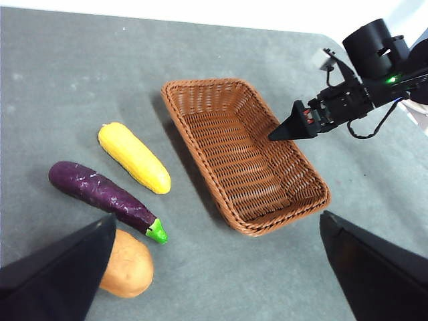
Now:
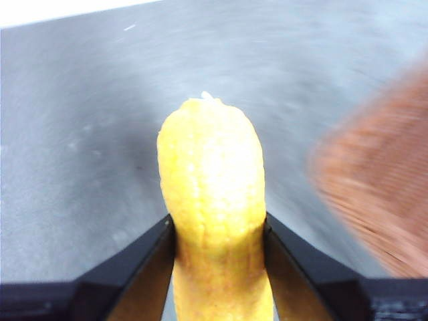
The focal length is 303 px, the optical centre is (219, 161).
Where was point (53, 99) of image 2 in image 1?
[62, 56]
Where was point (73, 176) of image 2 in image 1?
[72, 104]
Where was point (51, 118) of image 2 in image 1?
[59, 66]
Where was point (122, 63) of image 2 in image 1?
[117, 47]
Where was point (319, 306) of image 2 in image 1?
on the gripper
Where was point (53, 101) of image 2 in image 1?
[62, 57]
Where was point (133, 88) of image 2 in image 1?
[123, 63]
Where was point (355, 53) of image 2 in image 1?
[287, 77]
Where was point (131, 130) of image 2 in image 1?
[119, 86]
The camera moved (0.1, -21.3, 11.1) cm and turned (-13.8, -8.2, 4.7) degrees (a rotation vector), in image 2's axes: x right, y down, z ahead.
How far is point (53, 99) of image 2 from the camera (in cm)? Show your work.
In image 1: (62, 56)
Lens distortion: small
With the camera's turn undone = (62, 56) rotated by (13.8, 8.2, -4.7) degrees = (88, -11)
Parallax in y = -11 - 99 = -110 px
Pixels from centre = -11 - 161 = -172 px
Depth = (focal length * move down - pixels from centre * move ahead) / parallax = (303 * (-21.3) - (-172) * 11.1) / (-110) = (-6453.9 - (-1909.2)) / (-110) = -4544.7 / (-110) = 41.3 cm
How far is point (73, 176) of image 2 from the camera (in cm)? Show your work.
In image 1: (72, 104)
Lens distortion: small
With the camera's turn undone = (72, 104) rotated by (13.8, 8.2, -4.7) degrees = (107, 40)
Parallax in y = 40 - 176 = -136 px
Pixels from centre = 40 - 161 = -121 px
Depth = (focal length * move down - pixels from centre * move ahead) / parallax = (303 * (-21.3) - (-121) * 11.1) / (-136) = (-6453.9 - (-1343.1)) / (-136) = -5110.8 / (-136) = 37.6 cm
